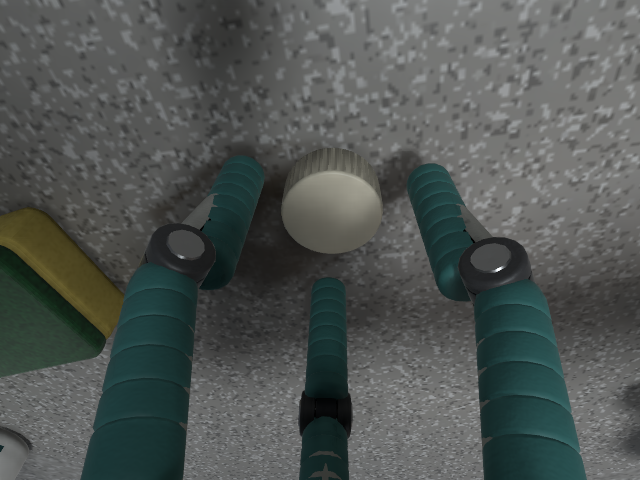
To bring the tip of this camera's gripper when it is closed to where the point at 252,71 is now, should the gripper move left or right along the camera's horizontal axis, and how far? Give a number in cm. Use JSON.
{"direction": "left", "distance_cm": 2.6}

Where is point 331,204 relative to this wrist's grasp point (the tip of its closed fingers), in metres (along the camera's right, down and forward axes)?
(0.000, -0.012, 0.006)

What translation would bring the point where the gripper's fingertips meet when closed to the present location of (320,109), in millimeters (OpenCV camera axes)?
(-4, -44, 3)

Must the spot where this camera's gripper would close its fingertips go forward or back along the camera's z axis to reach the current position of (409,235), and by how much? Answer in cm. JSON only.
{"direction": "forward", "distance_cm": 3.6}

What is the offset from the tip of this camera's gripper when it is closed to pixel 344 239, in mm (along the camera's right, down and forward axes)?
(5, 0, 16)

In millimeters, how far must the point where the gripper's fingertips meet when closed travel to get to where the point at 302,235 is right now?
18

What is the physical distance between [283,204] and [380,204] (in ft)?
0.111

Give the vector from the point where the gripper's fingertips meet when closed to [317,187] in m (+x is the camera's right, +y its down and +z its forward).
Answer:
(-0.005, -0.017, 0.002)

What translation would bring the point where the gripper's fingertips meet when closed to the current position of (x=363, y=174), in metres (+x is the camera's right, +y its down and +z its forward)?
(0.011, -0.022, 0.004)

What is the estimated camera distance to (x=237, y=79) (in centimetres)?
12.8

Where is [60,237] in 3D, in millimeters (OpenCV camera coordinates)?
(-109, -1, 165)

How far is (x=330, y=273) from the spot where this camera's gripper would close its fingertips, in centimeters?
5.4

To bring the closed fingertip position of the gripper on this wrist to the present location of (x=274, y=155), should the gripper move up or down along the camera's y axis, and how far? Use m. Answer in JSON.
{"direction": "up", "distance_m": 0.031}

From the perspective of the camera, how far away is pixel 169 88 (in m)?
0.130

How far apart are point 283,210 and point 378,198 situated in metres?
0.033

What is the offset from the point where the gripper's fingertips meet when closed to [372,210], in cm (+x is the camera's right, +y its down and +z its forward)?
(1.4, -1.0, 0.7)

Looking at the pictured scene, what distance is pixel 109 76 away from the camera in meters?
0.128

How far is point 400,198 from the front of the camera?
15.5 centimetres

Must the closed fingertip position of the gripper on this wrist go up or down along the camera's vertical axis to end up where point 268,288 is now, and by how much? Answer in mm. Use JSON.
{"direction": "down", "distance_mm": 24}

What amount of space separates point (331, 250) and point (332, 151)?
0.037 m
